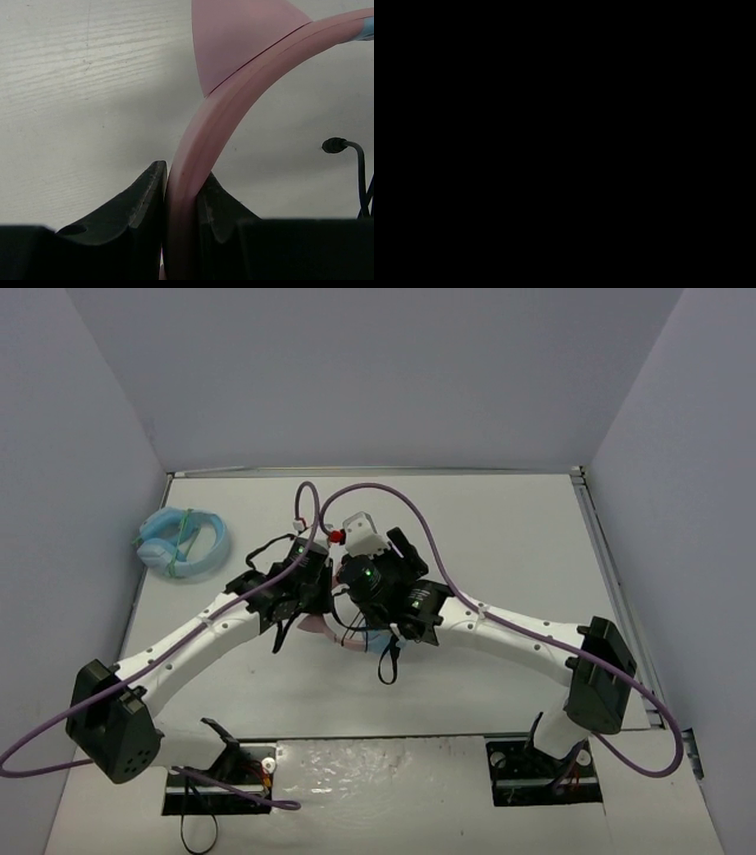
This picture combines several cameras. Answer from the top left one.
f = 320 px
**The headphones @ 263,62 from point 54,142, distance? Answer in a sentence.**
distance from the headphones @ 263,62 to point 54,142 is roughly 8.6 inches

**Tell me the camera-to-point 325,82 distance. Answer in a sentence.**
Point 325,82 appears at a camera distance of 11.5 inches.

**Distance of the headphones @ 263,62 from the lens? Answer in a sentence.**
Seen from the camera, the headphones @ 263,62 lies at a depth of 4.0 inches.

